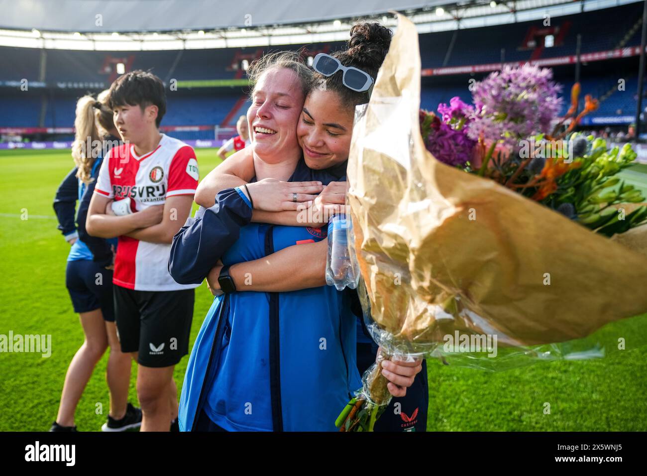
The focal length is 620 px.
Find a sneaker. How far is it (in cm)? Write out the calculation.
Pixel: (124, 421)
Opposite edges: (101, 430), (141, 413)
Span in the image = √((141 - 101)² + (430 - 413)²) = 43 px
Actual span ≈ 19.6 cm
Distance = focal length · actual span / span in the image = 620 · 19.6 / 43 = 282.6 cm
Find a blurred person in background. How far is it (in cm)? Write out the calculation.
Pixel: (91, 275)
Opposite edges: (83, 96), (104, 430)
Span in the image = √((104 - 83)² + (430 - 96)²) = 335 px
Actual span ≈ 151.7 cm
Distance = focal length · actual span / span in the image = 620 · 151.7 / 335 = 280.8 cm
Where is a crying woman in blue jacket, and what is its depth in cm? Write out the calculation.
Pixel: (273, 273)
Opposite edges: (267, 428), (282, 56)
Span in the image = √((282 - 267)² + (428 - 56)²) = 372 px
Actual span ≈ 96.3 cm
Distance = focal length · actual span / span in the image = 620 · 96.3 / 372 = 160.5 cm
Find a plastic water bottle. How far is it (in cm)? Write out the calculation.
Pixel: (340, 254)
Opposite edges: (338, 213), (342, 289)
Span in the image = √((342 - 338)² + (289 - 213)²) = 76 px
Actual span ≈ 17.3 cm
Distance = focal length · actual span / span in the image = 620 · 17.3 / 76 = 141.1 cm
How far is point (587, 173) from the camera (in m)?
1.151
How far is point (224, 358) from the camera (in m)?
1.645
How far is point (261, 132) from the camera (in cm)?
162.5
